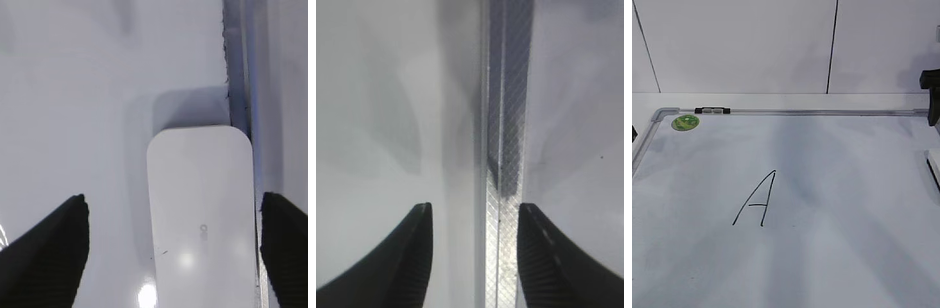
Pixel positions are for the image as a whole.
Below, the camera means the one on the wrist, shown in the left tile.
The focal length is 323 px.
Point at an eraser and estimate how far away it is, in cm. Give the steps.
Position in the image: (201, 218)
Endpoints: (152, 224), (254, 220)
Span in pixels = √((254 - 152)² + (224 - 220)²) = 102 px
Actual span ≈ 6.3 cm
Depth = focal length · actual span / span in pixels = 323 · 6.3 / 102 = 19.9 cm
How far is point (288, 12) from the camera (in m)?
0.20
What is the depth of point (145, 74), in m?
0.20
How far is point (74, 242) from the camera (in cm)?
10.4
